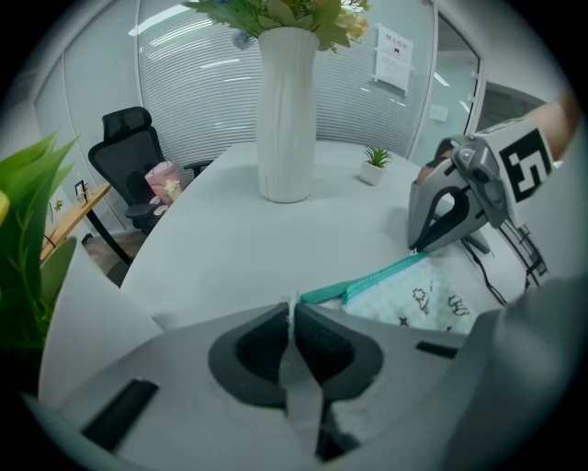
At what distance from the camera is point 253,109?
0.70 m

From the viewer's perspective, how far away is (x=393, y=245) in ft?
0.52

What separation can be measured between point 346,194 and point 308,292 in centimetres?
20.3

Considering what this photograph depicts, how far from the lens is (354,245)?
159mm

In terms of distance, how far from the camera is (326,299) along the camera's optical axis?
0.12 metres

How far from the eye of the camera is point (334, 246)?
15.6 centimetres

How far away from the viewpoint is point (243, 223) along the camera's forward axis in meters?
0.18

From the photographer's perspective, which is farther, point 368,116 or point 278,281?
point 368,116

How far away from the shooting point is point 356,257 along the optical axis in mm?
146

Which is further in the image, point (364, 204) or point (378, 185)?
point (378, 185)

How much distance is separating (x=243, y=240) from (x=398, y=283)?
0.577 ft

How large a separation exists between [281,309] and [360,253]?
10.7cm

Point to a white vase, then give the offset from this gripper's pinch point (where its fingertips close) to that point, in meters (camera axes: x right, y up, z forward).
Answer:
[287, 111], offset (-0.016, 0.199, 0.020)

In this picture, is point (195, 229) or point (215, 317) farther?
point (195, 229)

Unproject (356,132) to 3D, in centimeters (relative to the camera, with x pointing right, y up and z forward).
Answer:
(48.3, 80.6, 87.3)

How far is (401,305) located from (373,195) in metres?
0.22

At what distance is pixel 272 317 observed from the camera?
0.09m

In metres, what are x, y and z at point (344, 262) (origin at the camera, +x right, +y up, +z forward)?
(0.054, -0.028, 0.141)
